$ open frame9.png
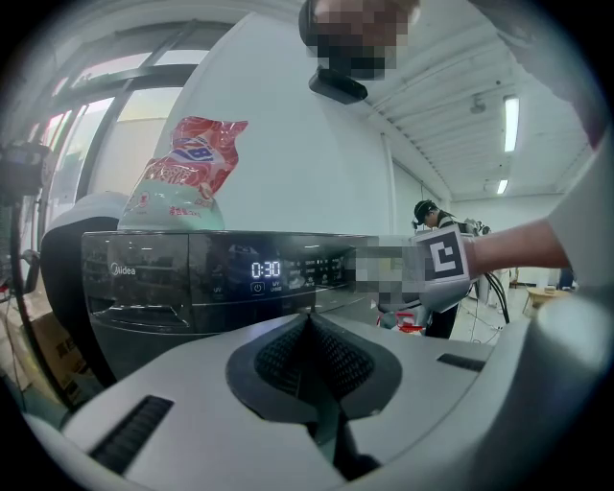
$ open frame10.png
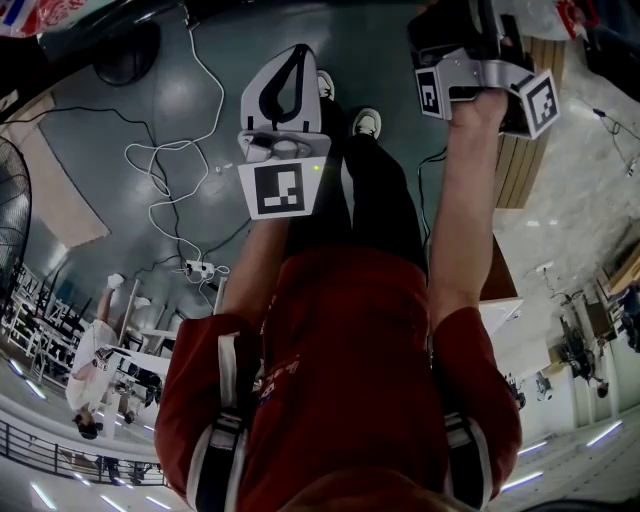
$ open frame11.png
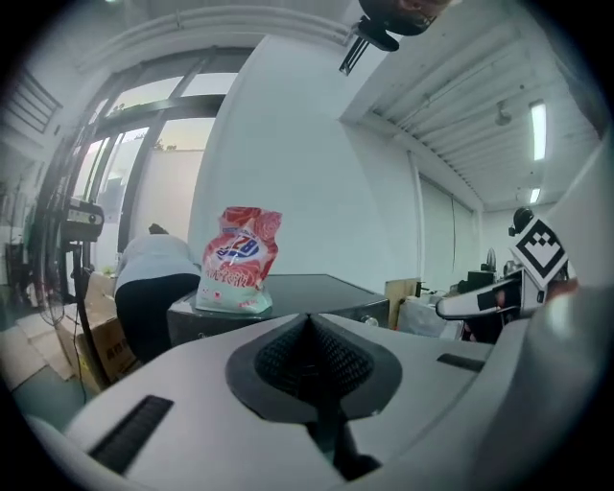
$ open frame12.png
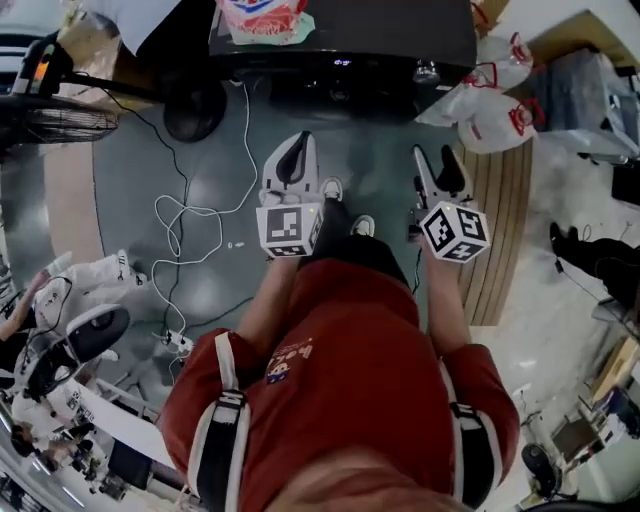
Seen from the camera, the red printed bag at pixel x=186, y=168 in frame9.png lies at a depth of 18 cm.
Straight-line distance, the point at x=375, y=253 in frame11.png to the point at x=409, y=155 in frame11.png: 178 cm.
